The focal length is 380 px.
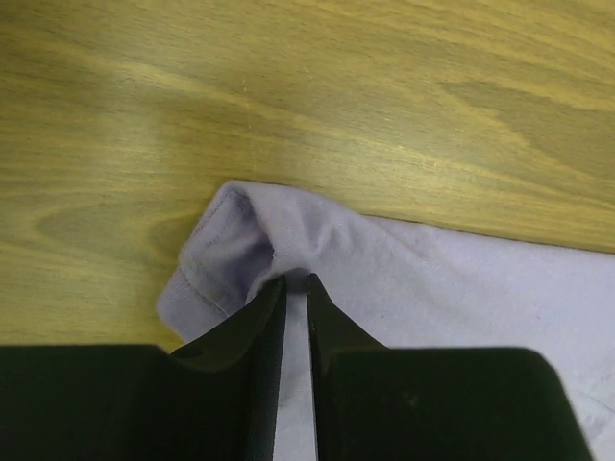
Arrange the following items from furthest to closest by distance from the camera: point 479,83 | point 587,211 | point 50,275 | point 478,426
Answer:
point 587,211, point 479,83, point 50,275, point 478,426

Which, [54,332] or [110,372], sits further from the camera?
[54,332]

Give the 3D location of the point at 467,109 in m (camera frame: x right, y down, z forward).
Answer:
(0.066, -0.053, 0.156)

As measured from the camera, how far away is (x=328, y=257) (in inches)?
6.04

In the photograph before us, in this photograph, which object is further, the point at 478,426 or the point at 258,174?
the point at 258,174

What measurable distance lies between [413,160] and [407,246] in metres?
0.04

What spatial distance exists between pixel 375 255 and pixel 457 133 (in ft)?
0.20

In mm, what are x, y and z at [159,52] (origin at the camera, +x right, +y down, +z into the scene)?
(-50, -61, 123)

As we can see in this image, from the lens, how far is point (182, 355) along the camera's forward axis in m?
0.07

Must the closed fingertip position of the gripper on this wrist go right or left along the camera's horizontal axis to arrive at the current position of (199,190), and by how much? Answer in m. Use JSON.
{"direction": "left", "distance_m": 0.034}

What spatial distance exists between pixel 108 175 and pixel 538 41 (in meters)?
0.18

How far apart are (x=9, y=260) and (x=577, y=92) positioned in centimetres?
23.8

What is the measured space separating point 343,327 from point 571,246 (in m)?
0.16

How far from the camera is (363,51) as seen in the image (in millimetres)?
140

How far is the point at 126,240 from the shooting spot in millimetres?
135

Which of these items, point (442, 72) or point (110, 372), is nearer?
point (110, 372)

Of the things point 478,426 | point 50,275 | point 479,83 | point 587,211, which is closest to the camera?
point 478,426

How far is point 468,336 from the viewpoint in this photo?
0.18 m

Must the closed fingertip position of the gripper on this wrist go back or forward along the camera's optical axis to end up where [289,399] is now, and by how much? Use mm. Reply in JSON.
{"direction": "forward", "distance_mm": 20}

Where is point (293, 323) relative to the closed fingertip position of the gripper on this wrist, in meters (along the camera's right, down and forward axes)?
(-0.001, 0.018, 0.010)

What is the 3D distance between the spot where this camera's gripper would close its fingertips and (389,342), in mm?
58

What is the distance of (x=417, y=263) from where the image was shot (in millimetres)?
163

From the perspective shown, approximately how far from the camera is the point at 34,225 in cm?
12.7

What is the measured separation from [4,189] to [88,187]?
2.5 cm

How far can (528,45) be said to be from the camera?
0.511ft

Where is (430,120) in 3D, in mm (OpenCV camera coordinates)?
(49, -47, 153)

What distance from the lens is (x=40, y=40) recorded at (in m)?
0.12
